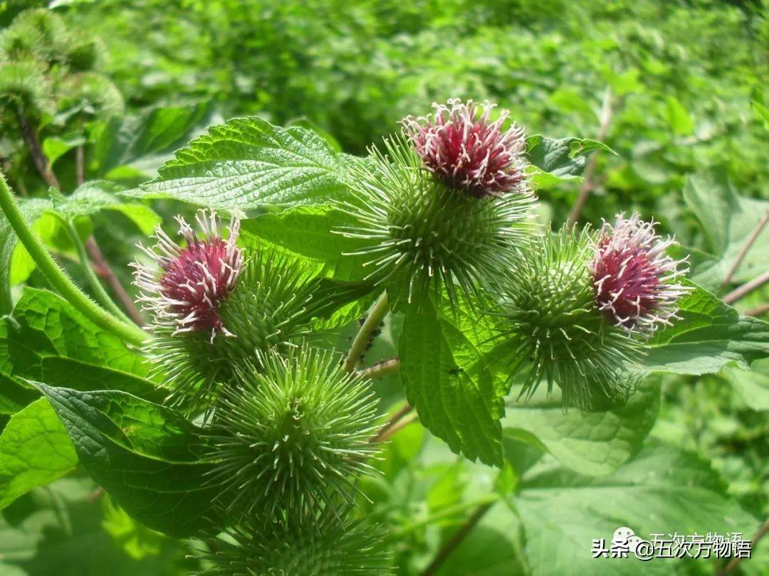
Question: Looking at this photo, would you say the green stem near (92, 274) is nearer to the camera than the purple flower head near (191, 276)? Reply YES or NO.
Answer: NO

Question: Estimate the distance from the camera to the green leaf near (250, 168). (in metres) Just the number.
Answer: 0.220

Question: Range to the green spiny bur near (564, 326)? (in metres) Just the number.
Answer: 0.220

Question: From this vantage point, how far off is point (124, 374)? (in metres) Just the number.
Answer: 0.232

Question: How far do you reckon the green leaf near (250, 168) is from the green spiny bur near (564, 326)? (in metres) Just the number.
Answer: 0.072

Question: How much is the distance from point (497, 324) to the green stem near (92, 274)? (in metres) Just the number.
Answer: 0.098

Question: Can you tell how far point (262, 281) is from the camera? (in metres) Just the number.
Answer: 0.221

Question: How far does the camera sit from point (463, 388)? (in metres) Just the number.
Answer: 0.228

